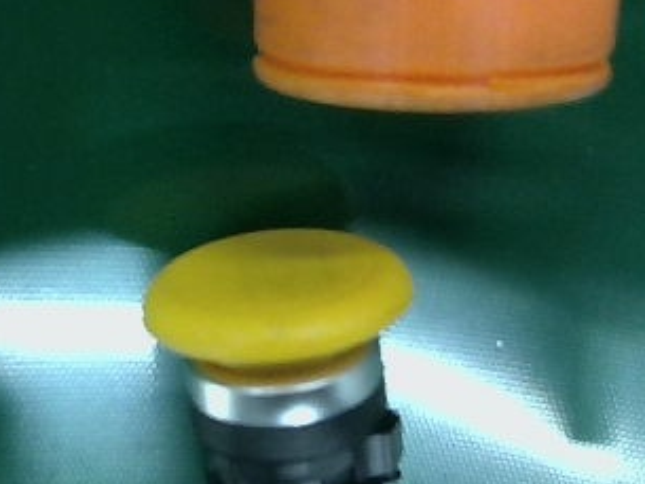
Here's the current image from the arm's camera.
What would a ruler say the yellow-capped button at [261, 299] is, lengthwise in centimetres? Format: JSON
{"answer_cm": 3.7}

camera to the yellow-capped button at [261, 299] distance pls
Report lengths in centimetres. Format: JSON
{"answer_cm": 13.3}

